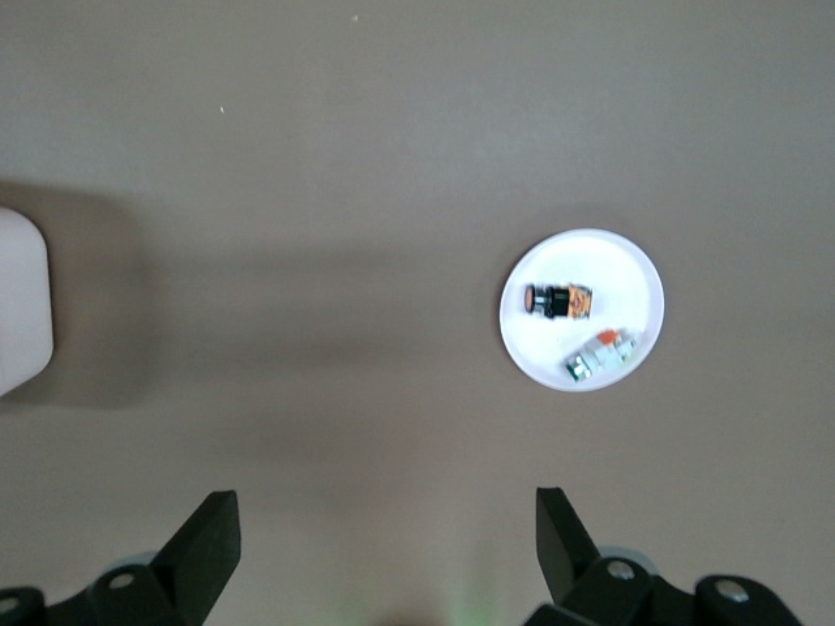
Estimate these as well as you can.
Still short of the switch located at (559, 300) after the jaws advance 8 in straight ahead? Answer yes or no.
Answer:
Yes.
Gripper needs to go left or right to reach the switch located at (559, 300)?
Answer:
right
